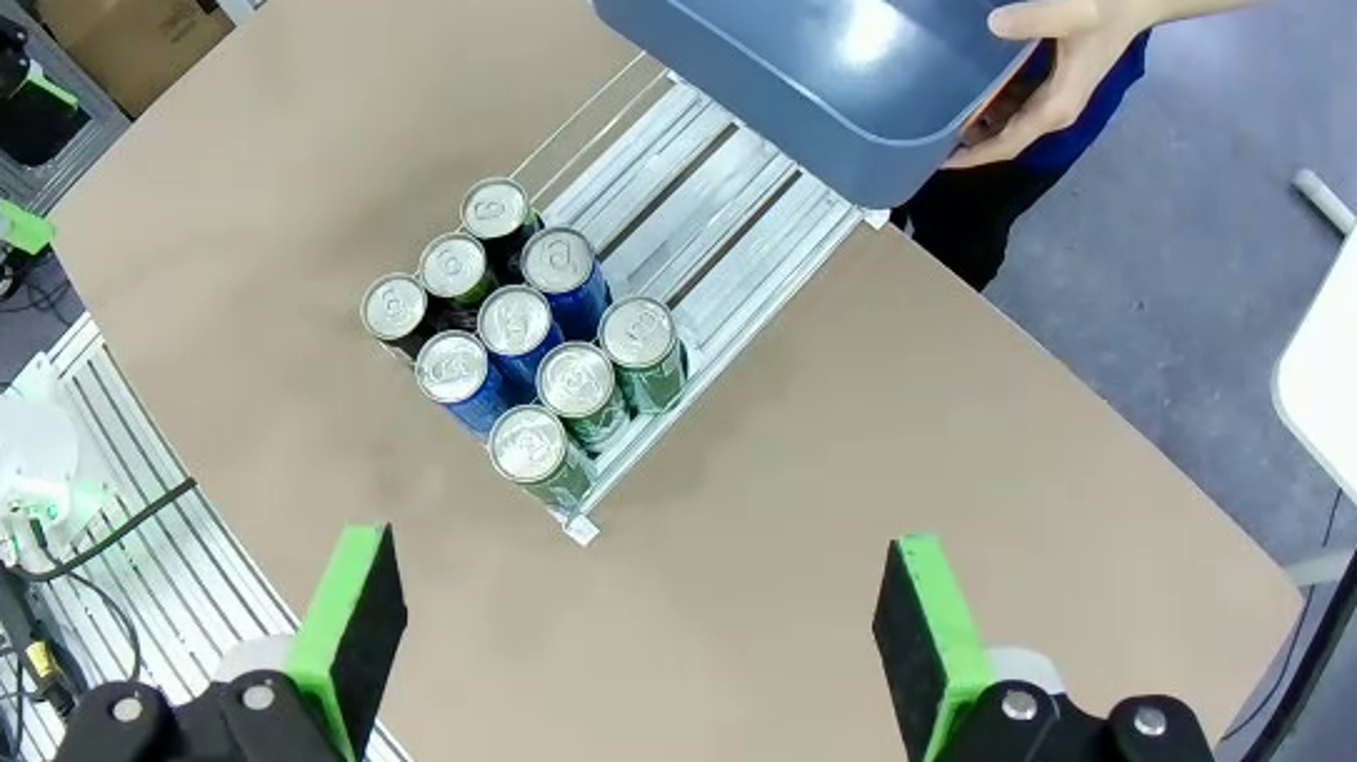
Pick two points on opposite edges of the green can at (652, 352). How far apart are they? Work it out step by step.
Real size ≈ 4.4 cm
Opposite edges: (616, 367), (679, 342)
Apparent size = √((679 - 616)² + (367 - 342)²) = 68 px
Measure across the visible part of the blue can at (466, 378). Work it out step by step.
Real size ≈ 4.3 cm
Opposite edges: (442, 403), (486, 358)
Apparent size = √((486 - 442)² + (403 - 358)²) = 63 px
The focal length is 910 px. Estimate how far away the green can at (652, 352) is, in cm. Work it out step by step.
Depth = focal length × real size / apparent size = 910 × 4.4 / 68 = 58.9 cm
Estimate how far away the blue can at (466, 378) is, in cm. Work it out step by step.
Depth = focal length × real size / apparent size = 910 × 4.3 / 63 = 62.1 cm
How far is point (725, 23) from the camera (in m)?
0.58
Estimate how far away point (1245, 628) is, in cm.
59.3
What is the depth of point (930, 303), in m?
0.73
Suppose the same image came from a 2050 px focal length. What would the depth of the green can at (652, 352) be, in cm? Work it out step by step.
Depth = focal length × real size / apparent size = 2050 × 4.4 / 68 = 132.6 cm
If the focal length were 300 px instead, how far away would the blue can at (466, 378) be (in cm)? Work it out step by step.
Depth = focal length × real size / apparent size = 300 × 4.3 / 63 = 20.5 cm
